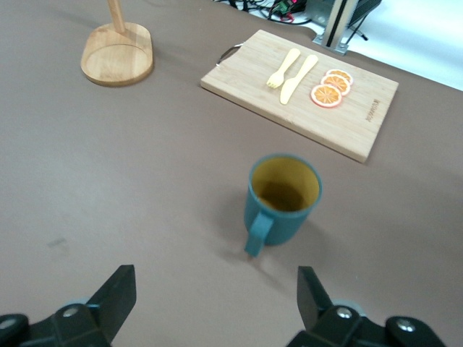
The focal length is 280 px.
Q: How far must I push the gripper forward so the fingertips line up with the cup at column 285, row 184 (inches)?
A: 8.4 in
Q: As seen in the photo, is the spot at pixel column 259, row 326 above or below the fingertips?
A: Below
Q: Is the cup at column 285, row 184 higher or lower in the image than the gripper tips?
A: Higher
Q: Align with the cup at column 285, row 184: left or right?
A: Right
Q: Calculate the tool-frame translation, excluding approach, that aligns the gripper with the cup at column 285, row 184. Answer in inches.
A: 3.1 in right / 1.3 in up
